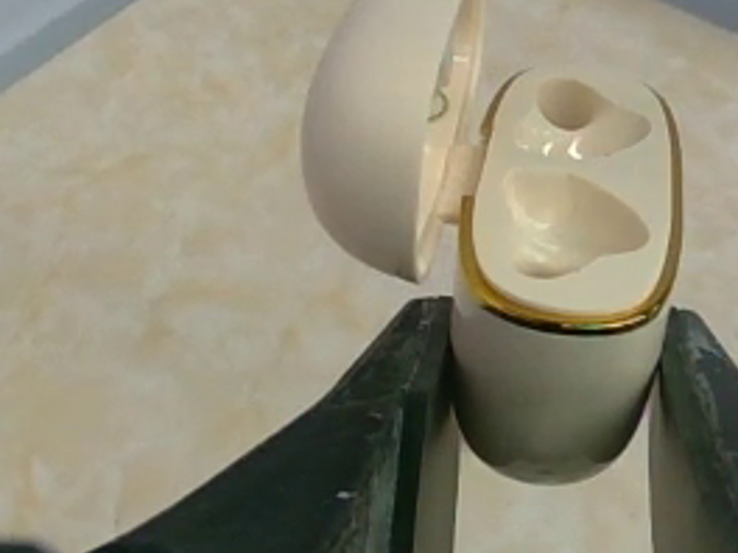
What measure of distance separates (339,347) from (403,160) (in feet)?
1.491

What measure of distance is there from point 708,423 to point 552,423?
0.022 metres

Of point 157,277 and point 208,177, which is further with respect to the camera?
point 208,177

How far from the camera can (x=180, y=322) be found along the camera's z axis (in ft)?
1.852

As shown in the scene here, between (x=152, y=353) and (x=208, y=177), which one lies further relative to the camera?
(x=208, y=177)

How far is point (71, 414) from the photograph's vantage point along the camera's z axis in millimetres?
522

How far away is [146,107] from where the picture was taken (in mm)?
663

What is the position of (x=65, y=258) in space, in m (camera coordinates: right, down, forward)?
(-0.136, -0.010, 0.580)

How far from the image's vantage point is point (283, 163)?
0.647 m

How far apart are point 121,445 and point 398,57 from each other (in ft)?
1.377

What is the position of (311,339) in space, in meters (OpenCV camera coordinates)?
(-0.024, 0.028, 0.567)

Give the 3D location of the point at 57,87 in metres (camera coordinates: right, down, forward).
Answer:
(-0.162, -0.101, 0.664)

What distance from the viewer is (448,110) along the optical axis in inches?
4.82

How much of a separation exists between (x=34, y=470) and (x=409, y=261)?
16.21 inches

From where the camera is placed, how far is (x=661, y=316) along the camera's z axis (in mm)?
118

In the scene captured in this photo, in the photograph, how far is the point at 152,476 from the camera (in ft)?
1.662

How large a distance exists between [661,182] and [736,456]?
39mm

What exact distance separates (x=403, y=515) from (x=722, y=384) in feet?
0.125

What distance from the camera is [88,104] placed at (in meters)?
0.658

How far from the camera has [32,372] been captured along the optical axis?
1.752 feet
